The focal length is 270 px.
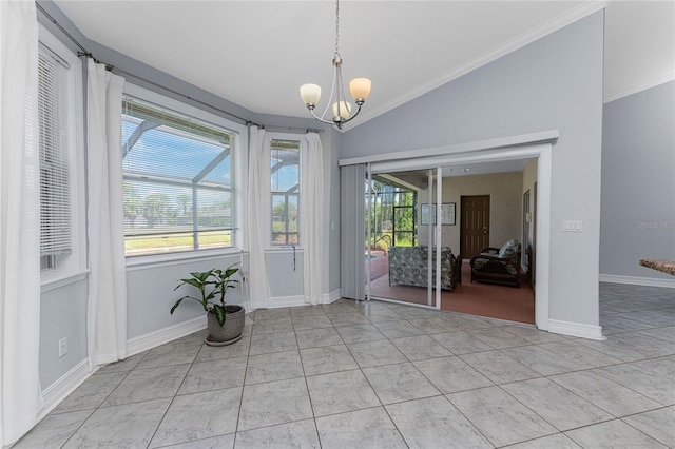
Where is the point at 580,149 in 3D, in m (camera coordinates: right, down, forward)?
(2.60, -0.81, 2.93)

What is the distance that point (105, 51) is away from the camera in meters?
2.43

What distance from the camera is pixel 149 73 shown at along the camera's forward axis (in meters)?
2.75

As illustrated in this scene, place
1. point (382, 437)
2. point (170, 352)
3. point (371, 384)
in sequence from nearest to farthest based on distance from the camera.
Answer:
point (382, 437) → point (371, 384) → point (170, 352)

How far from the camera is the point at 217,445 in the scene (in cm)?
154

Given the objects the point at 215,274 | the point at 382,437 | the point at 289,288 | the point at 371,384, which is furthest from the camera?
the point at 289,288

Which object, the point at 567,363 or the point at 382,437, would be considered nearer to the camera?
the point at 382,437

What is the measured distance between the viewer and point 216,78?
120 inches

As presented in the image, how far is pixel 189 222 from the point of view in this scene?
3.21 metres

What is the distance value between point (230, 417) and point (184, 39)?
10.0 ft

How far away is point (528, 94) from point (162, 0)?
3731 mm

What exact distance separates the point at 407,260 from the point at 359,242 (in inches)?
35.3

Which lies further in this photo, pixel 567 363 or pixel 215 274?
pixel 215 274

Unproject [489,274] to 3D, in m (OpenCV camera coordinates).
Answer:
(2.92, 0.96, 5.23)

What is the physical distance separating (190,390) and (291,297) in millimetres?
2086

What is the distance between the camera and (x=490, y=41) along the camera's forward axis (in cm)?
316

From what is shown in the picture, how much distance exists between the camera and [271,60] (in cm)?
285

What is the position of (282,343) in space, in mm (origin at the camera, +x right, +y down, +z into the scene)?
(-578, 1240, 2854)

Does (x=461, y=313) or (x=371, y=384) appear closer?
(x=371, y=384)

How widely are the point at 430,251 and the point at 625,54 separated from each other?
14.1 ft

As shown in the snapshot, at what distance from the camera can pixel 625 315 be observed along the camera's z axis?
3588 millimetres

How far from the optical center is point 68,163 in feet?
7.11

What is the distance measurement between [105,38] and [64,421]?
114 inches
